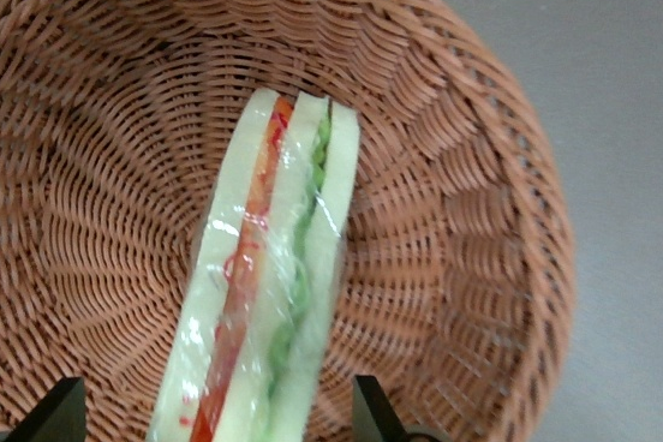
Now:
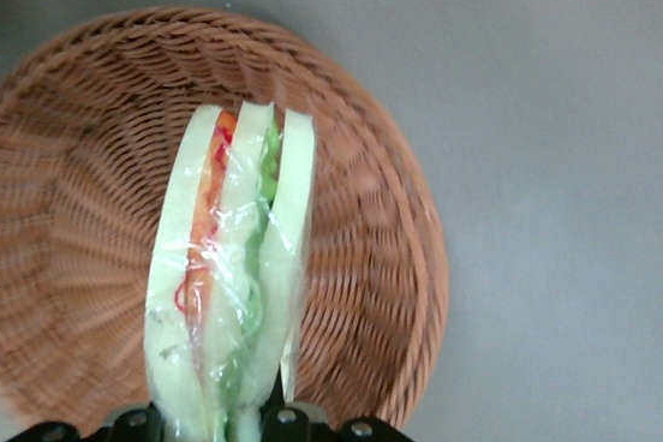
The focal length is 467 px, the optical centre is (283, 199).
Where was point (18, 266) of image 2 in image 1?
[0, 246]
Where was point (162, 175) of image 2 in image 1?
[193, 148]
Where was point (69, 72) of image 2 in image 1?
[82, 1]
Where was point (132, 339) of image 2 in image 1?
[138, 345]
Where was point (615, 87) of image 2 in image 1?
out of view
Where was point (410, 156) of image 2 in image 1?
[544, 147]
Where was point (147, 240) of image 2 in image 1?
[166, 227]
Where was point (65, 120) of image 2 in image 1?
[72, 67]
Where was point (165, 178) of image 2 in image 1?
[197, 151]
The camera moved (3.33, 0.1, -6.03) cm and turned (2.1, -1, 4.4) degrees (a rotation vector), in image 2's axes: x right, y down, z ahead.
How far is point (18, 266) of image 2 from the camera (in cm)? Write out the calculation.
Same point in image 1: (0, 246)
Lens distortion: small
With the camera's turn undone = (0, 246) rotated by (-2.1, 1, -4.4) degrees = (15, 284)
Shift in y = 284 - 266 = 18 px
Pixels from centre = 284 - 199 = 85 px
Depth = (focal length × move down - pixels from centre × move ahead) / shift = (467 × 0.1 - 85 × (-6.03)) / 18 = (46.7 - (-512.55)) / 18 = 559.25 / 18 = 31.1 cm
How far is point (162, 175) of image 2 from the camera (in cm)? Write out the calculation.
Same point in image 1: (193, 148)
Lens distortion: small
With the camera's turn undone = (193, 148) rotated by (-2.1, 1, -4.4) degrees = (199, 172)
Shift in x = 199 - 162 = 37 px
Pixels from centre = 199 - 283 = -84 px
Depth = (focal length × move right - pixels from centre × move ahead) / shift = (467 × 3.33 - (-84) × (-6.03)) / 37 = (1555.11 - 506.52) / 37 = 1048.59 / 37 = 28.3 cm
